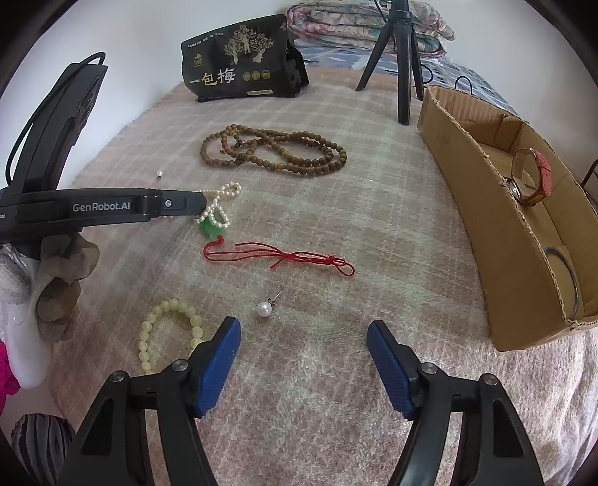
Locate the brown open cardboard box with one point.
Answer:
(523, 261)

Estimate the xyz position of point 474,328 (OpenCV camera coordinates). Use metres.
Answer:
(0.109, 0.043, 0.109)

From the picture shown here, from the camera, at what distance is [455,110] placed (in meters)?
0.182

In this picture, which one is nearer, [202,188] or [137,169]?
[202,188]

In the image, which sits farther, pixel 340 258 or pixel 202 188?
pixel 202 188

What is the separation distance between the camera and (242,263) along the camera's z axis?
14.9 cm

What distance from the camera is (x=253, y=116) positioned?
0.263m

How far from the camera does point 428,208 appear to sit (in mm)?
156

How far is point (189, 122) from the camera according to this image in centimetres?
29.2

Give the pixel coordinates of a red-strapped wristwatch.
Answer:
(538, 175)

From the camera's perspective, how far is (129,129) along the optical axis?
0.352 m

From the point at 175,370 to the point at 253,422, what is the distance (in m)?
0.061

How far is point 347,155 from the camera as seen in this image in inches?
7.74

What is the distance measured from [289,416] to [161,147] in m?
0.351

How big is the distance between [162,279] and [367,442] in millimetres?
171

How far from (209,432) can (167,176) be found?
0.247m

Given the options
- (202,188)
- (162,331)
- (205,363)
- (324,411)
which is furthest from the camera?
(202,188)

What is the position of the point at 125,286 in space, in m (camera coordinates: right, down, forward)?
(-0.147, 0.023, 0.152)

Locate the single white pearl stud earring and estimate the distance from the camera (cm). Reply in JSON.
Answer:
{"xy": [263, 309], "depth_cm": 12.9}

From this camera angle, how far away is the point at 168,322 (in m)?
0.134
